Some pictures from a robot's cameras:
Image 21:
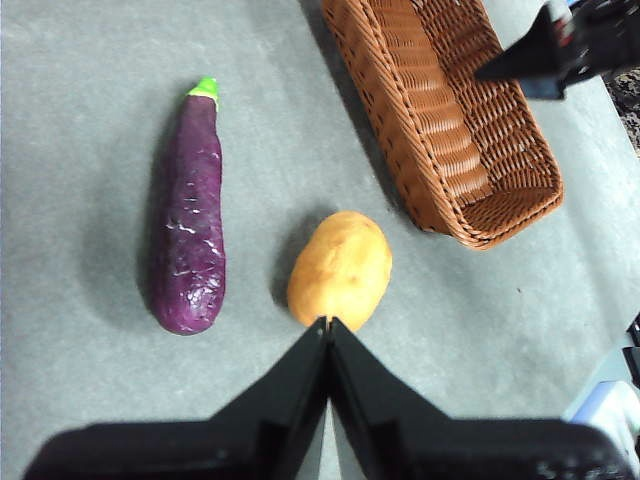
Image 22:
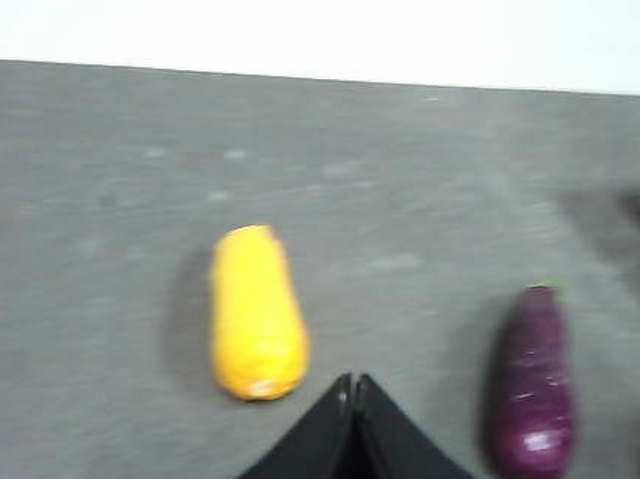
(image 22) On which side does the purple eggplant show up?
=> Right
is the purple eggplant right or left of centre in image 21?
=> Left
